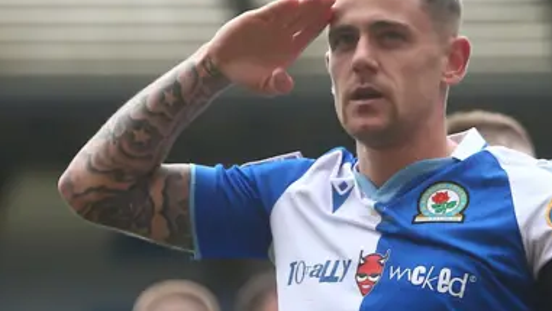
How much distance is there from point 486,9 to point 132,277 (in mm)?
6701

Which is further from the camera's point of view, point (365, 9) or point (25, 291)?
point (25, 291)

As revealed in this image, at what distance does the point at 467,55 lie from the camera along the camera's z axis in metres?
6.86

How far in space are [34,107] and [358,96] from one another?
24550 mm

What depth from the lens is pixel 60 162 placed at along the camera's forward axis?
34.0 metres

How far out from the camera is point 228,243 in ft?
22.6

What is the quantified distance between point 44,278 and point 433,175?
27.0 m

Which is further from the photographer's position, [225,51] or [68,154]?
[68,154]

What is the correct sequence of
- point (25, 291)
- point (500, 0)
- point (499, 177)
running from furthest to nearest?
point (25, 291)
point (500, 0)
point (499, 177)

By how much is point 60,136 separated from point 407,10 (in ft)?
88.5

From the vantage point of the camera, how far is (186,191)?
6.87 meters

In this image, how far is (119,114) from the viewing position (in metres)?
6.97

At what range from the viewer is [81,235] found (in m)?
34.0

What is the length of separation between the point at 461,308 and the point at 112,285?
26896 mm

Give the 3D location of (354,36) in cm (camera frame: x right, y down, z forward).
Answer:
(16, -25, 663)

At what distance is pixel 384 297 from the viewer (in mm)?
6145

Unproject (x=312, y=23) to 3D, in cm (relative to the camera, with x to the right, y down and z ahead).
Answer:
(8, -28, 670)

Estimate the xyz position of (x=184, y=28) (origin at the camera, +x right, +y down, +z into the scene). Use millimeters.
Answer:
(-832, -1163, 29053)

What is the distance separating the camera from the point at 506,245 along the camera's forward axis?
20.2ft

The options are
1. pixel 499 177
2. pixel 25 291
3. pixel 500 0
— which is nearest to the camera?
pixel 499 177

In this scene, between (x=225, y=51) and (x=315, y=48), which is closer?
(x=225, y=51)

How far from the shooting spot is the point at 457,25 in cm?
685

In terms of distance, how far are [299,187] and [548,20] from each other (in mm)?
21277
